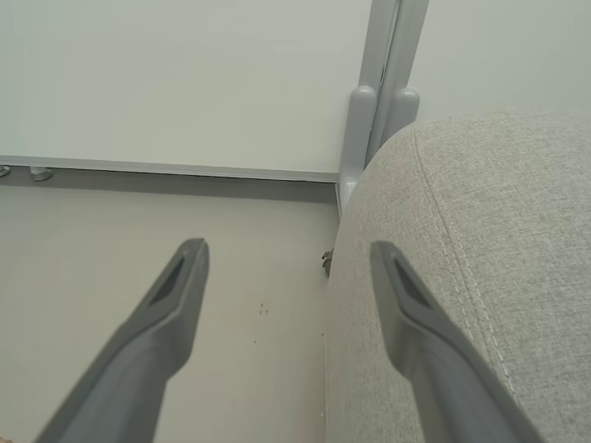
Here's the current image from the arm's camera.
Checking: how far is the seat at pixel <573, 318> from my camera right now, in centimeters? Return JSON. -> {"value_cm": 17}
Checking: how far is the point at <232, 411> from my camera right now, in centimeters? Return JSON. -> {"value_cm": 46}
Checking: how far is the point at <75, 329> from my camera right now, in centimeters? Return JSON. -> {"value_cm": 52}
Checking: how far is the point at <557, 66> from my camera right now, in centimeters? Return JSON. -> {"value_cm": 59}
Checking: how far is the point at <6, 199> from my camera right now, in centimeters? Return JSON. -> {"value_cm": 71}
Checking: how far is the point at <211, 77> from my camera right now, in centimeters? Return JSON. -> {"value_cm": 60}
